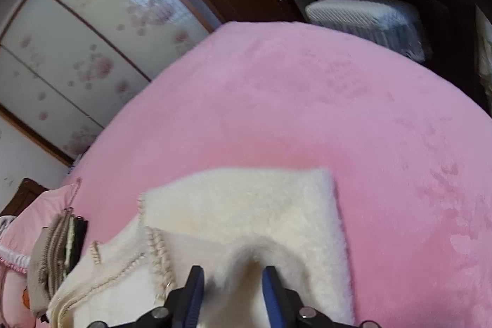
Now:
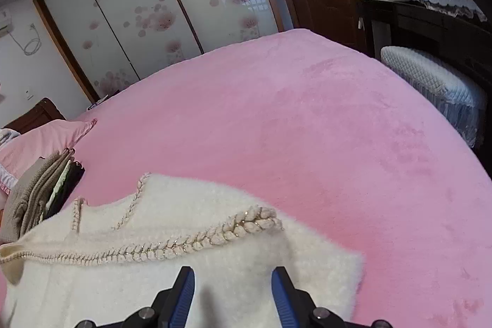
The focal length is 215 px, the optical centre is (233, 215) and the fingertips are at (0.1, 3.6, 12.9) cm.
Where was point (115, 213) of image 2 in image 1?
[128, 236]
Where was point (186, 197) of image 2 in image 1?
[178, 192]
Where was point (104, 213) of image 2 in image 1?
[119, 242]
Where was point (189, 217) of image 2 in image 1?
[188, 206]
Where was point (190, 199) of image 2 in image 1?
[183, 192]
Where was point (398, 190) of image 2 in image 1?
[342, 112]
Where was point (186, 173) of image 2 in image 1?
[172, 179]
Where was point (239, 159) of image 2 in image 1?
[210, 148]
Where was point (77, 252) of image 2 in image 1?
[106, 277]
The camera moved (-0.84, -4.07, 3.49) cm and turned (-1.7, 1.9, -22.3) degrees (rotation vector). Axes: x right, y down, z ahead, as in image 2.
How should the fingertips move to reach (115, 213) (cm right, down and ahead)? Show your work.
Same point in image 1: (128, 236)
Lens distortion: too large to triangulate
Depth by eye ≈ 26.3 cm
Right of the camera ≈ -16.1 cm
Down from the camera ≈ -0.3 cm
From the fingertips = (right, down, depth) - fingertips = (-16.1, -0.3, 26.3) - (0.1, 3.6, 12.9) = (-16.2, -3.9, 13.4) cm
Is that point where the fingertips would close? no
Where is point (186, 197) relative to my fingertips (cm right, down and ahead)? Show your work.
Same point in image 1: (178, 192)
Lens distortion: small
Without the rotation = (178, 192) rotated by (1.7, -1.9, 22.3) degrees = (185, 165)
Disparity in y = 165 - 197 = -32 px
Pixels from centre = 165 - 215 = -50 px
Depth = (focal length × move down - pixels from centre × move ahead) / disparity = (215 × (-4.07) - (-50) × 3.49) / (-32) = (-875.05 - (-174.5)) / (-32) = -700.55 / (-32) = 21.9 cm
Right of the camera = (x - centre x) × depth / focal length = (186 - 233) × 21.9 / 215 = -4.8 cm
Down from the camera = (y - centre y) × depth / focal length = (197 - 215) × 21.9 / 215 = -1.8 cm
From the fingertips = (right, down, depth) - fingertips = (-4.8, -1.8, 21.9) - (0.1, 3.6, 12.9) = (-4.9, -5.4, 9.0) cm
Is that point where the fingertips would close? no
